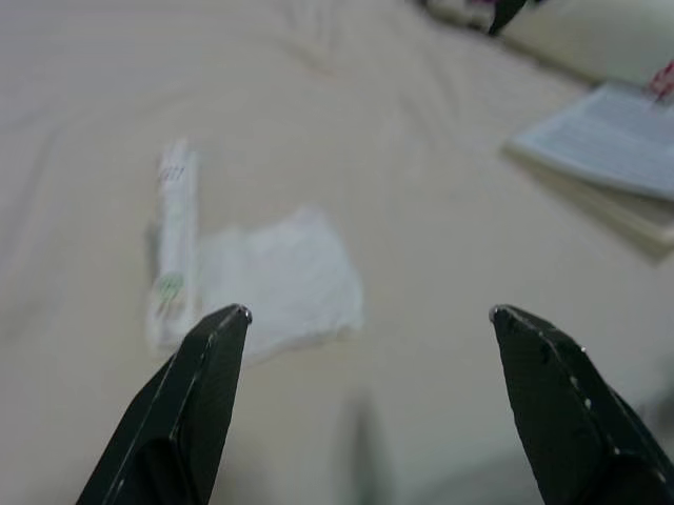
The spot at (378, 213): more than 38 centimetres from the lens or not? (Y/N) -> N.
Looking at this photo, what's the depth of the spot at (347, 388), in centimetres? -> The depth is 20.5 centimetres.
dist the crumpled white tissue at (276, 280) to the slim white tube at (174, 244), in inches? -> 2.3 inches or so.
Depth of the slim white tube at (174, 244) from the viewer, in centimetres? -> I'd estimate 23.4 centimetres.
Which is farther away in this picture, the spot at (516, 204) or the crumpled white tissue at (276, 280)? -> The spot at (516, 204), it's more distant.
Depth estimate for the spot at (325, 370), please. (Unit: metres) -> Its depth is about 0.209 metres.
